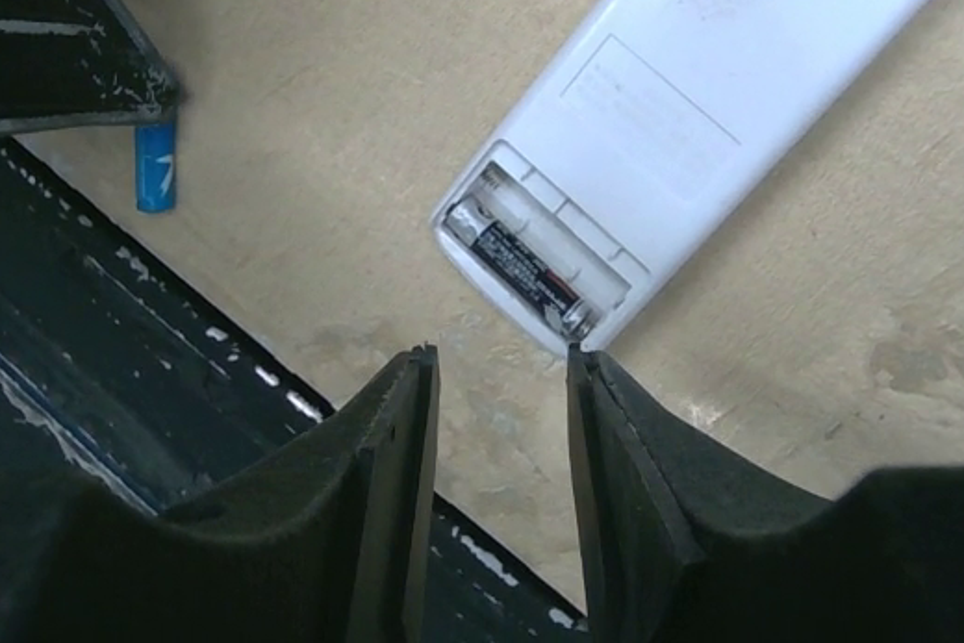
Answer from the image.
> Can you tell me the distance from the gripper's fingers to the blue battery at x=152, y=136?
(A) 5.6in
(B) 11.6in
A
